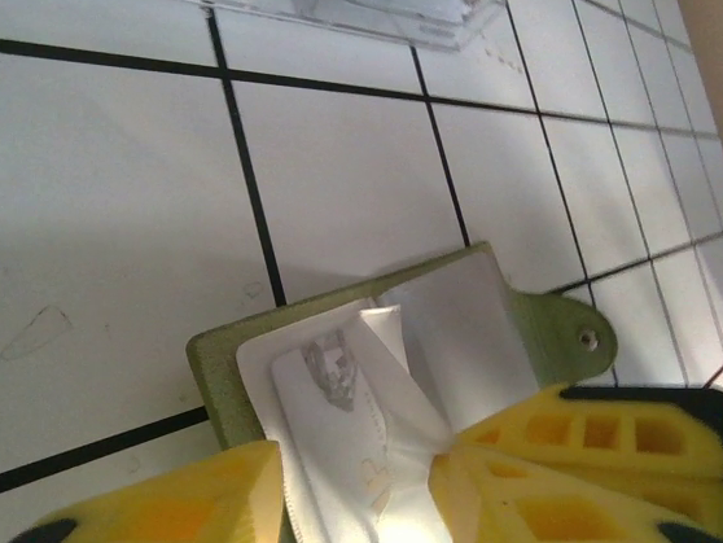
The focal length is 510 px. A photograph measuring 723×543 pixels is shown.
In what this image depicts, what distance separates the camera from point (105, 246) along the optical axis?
0.421 ft

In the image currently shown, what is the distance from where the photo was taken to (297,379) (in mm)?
126

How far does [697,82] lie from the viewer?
0.548 metres

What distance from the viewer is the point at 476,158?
24.4 centimetres

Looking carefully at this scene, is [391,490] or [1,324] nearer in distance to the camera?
[1,324]

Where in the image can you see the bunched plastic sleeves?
[373,369]

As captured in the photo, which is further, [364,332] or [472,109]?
[472,109]

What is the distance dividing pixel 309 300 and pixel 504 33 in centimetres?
22.5

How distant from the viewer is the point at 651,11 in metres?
0.495

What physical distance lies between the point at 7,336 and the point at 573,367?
8.19 inches

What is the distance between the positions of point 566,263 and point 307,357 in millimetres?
194

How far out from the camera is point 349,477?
0.420ft

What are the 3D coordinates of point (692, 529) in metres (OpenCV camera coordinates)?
(0.041, 0.032, 0.062)

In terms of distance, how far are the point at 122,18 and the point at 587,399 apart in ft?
0.537

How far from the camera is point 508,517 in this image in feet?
0.211

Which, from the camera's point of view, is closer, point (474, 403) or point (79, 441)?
point (79, 441)

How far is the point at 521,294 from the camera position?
0.239m

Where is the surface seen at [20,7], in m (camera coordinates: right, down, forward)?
(-0.086, -0.066, 0.128)
